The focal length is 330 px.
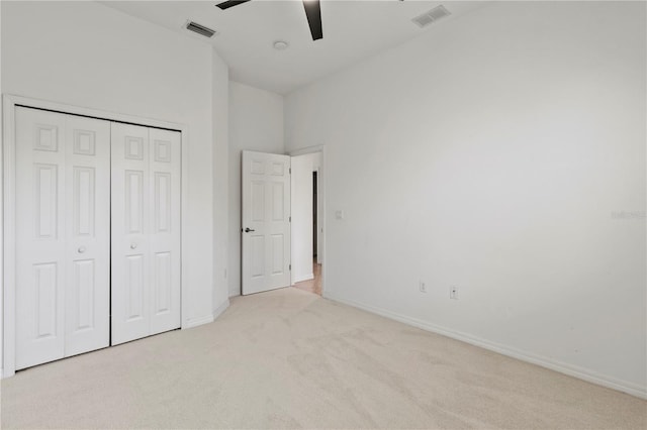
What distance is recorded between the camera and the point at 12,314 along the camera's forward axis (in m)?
2.45

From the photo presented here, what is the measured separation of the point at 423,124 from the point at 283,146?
2.49 metres

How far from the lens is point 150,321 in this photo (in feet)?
10.3

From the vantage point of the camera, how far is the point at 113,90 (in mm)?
2926

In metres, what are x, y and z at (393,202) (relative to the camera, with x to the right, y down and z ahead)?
(0.79, -0.14, 3.66)

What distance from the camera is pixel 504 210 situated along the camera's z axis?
2.81 m

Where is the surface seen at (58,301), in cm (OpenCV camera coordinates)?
(-217, 71, 266)

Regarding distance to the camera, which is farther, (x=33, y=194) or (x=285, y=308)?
(x=285, y=308)

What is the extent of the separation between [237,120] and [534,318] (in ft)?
13.8

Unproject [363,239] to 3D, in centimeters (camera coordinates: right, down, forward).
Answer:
(49, 30, 400)

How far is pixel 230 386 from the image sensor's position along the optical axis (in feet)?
7.48

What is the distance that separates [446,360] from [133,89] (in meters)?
3.68

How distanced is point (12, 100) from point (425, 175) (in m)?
3.54

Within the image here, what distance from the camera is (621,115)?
226 centimetres

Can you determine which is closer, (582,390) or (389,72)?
(582,390)

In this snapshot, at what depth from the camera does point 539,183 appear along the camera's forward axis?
103 inches

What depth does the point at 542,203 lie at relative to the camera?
2.60 meters

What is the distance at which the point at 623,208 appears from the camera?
2.25 metres

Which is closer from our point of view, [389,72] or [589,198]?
[589,198]

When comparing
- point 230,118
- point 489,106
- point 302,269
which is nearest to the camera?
point 489,106

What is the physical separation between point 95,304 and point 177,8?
273 cm

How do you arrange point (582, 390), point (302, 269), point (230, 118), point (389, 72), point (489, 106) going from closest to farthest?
point (582, 390)
point (489, 106)
point (389, 72)
point (230, 118)
point (302, 269)

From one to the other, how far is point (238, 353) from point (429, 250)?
6.82ft
